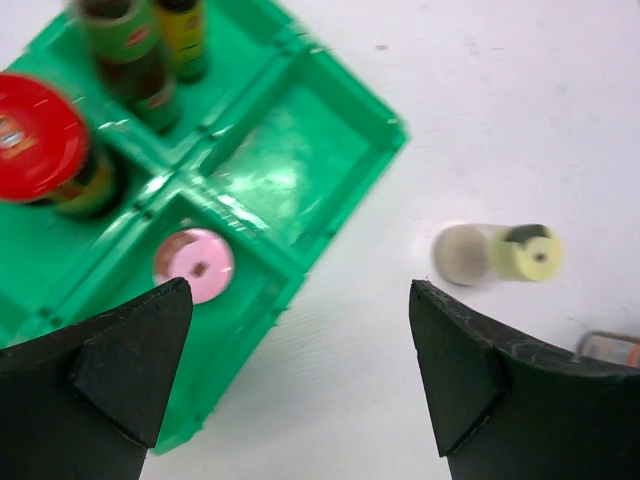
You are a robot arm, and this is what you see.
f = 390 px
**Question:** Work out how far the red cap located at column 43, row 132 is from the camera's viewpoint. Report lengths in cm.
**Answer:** 19.9 centimetres.

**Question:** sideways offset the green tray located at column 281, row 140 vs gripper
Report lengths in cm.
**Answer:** Left by 2.6 centimetres.

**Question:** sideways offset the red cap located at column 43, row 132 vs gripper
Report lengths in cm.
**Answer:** Left by 13.3 centimetres.

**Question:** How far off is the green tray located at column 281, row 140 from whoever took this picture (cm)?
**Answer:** 37.1 centimetres.

